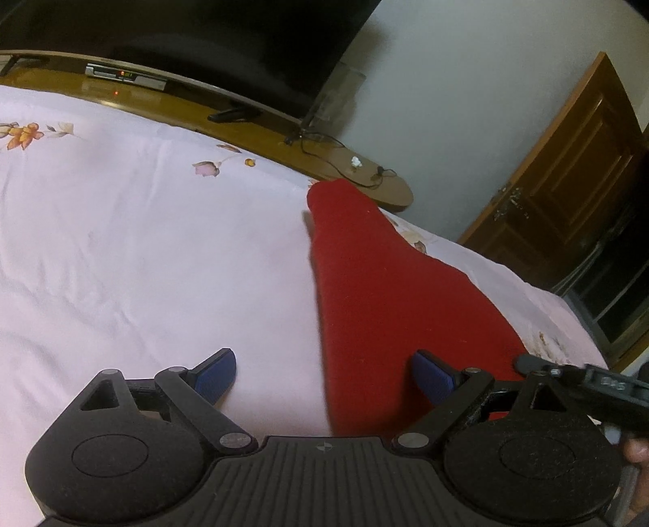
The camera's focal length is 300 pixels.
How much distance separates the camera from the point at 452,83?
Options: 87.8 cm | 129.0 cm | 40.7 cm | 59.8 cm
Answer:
87.8 cm
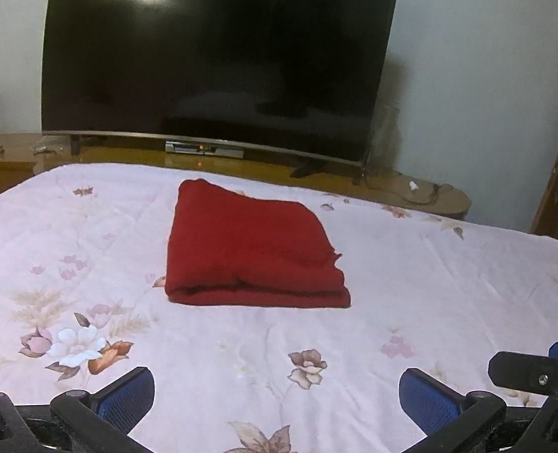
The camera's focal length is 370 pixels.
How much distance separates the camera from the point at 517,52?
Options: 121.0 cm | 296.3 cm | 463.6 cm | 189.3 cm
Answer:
121.0 cm
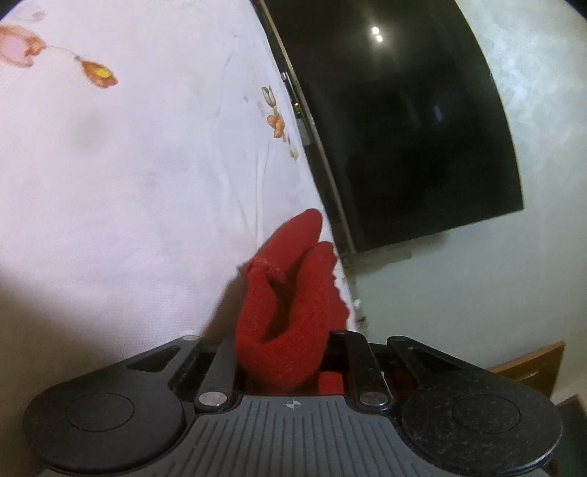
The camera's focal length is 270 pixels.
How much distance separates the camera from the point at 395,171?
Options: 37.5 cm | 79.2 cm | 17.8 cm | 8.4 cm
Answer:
79.2 cm
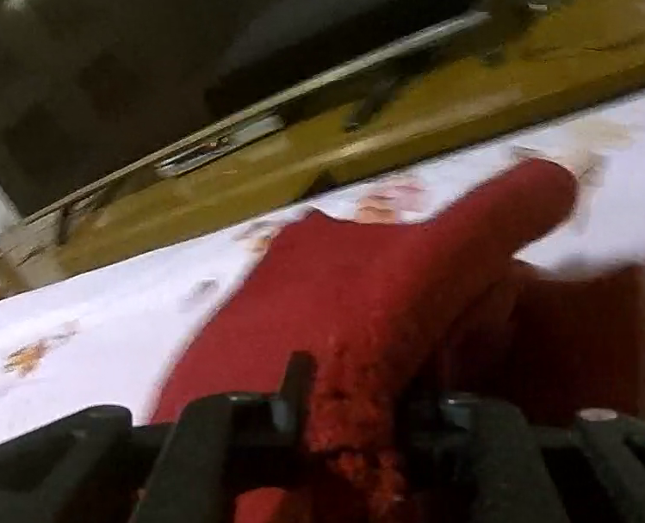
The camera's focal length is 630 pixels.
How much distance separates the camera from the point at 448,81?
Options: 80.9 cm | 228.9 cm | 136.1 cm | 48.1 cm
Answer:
80.9 cm
